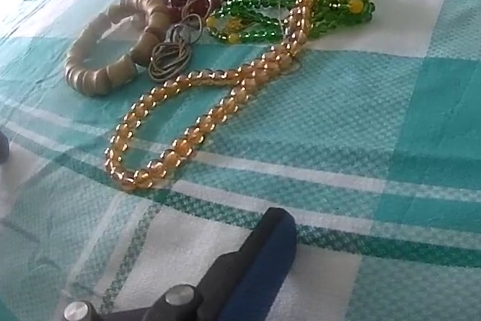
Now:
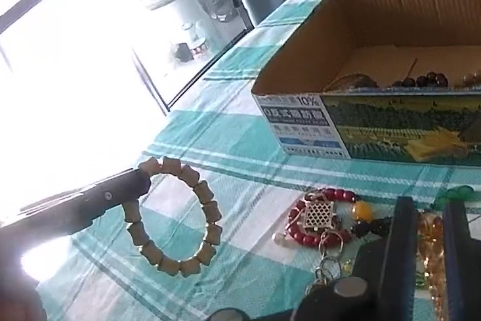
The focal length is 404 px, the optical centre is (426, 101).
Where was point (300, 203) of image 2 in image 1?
out of view
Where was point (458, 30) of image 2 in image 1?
out of view
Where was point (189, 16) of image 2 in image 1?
out of view
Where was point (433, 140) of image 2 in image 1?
out of view
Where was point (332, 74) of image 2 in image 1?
out of view
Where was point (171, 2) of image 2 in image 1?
out of view
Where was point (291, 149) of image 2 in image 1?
out of view
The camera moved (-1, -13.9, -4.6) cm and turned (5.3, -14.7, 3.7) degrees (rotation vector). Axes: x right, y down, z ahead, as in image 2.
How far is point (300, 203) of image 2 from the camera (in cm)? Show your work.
In image 1: out of view, so can't triangulate
Depth by eye: about 33.5 cm
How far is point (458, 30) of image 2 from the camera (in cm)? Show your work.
In image 1: out of view, so can't triangulate
Depth by eye: about 48.4 cm
